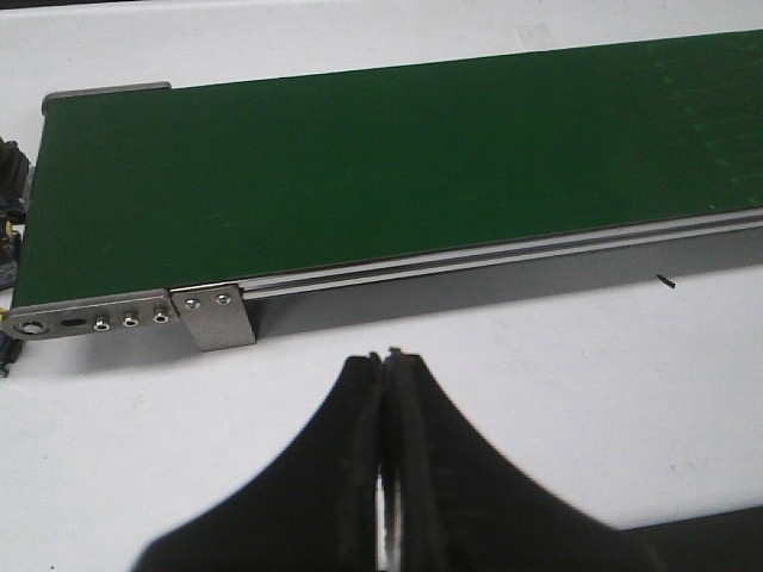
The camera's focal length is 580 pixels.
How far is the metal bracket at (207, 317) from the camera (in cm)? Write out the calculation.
Actual size ≈ 3.4 cm
Opposite edges: (183, 321), (246, 311)
Size in the image = √((246 - 183)² + (321 - 311)²) = 64 px
Distance from the camera = focal length × actual size / size in the image = 580 × 3.4 / 64 = 30.8 cm
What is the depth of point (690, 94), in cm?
38.9
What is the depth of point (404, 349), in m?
0.362
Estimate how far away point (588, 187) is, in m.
0.342
